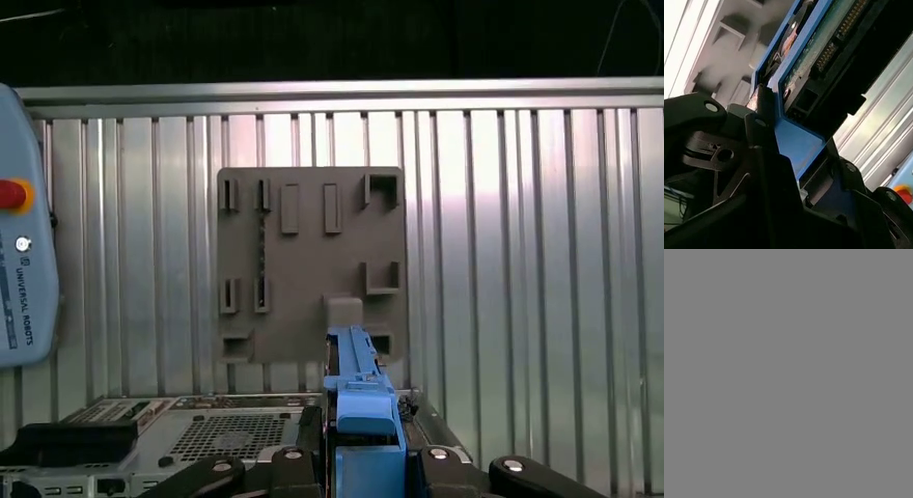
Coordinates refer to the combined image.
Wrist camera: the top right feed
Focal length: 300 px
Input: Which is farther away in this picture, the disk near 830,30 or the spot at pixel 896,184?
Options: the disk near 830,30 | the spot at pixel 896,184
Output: the spot at pixel 896,184
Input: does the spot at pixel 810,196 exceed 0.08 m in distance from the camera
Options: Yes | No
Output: Yes
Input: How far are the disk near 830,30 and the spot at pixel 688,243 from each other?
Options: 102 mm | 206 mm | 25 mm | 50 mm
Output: 102 mm
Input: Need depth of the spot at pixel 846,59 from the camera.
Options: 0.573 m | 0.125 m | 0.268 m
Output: 0.125 m
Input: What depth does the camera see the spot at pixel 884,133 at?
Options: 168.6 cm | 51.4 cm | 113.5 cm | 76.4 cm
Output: 51.4 cm
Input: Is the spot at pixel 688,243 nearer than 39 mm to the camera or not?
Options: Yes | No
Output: No
